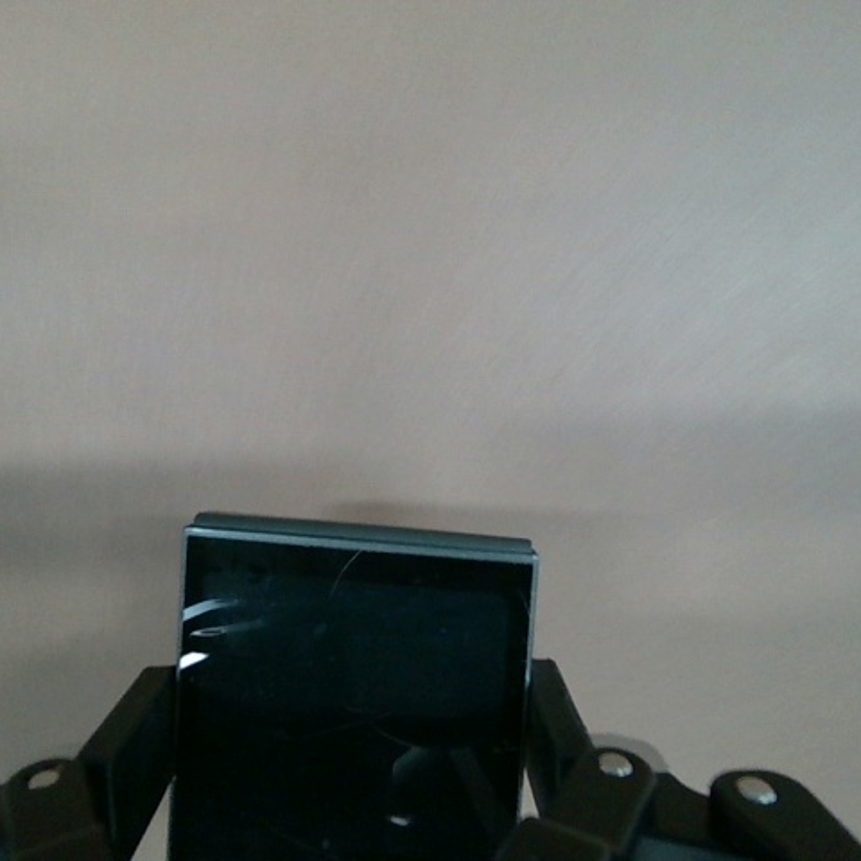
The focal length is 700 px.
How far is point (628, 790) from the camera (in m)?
0.102
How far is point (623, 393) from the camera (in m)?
0.195
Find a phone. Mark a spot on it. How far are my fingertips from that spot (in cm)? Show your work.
Where the fingertips would meet: pixel (349, 686), depth ≈ 16.4 cm
Phone: pixel (352, 677), depth ≈ 13.7 cm
Forward = object depth − fingertip depth = 13.7 − 16.4 = -2.7 cm
Right of the fingertips ≈ 0.2 cm
Down from the fingertips ≈ -1.1 cm
Straight-line distance = √(forward² + right² + down²) = √((-2.7)² + 0.2² + (-1.1)²) = 2.9 cm
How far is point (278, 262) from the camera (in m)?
0.194
